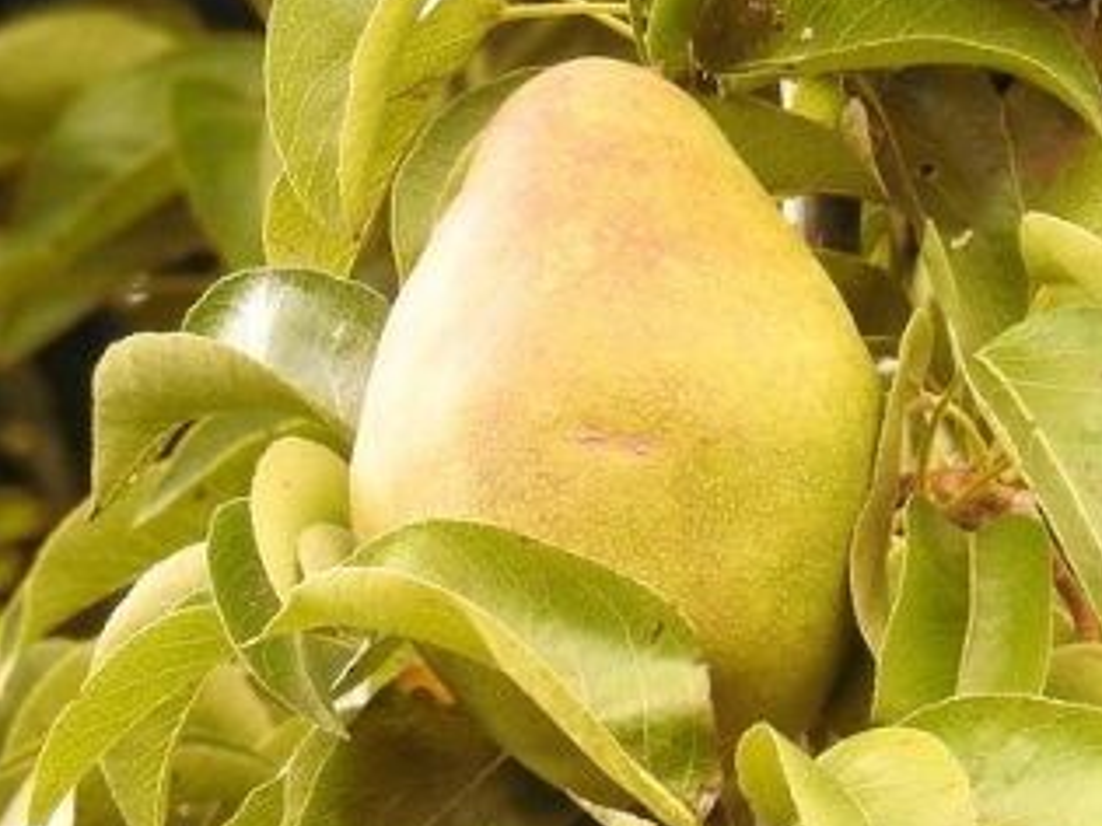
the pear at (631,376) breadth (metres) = 0.074
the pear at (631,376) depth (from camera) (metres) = 0.845
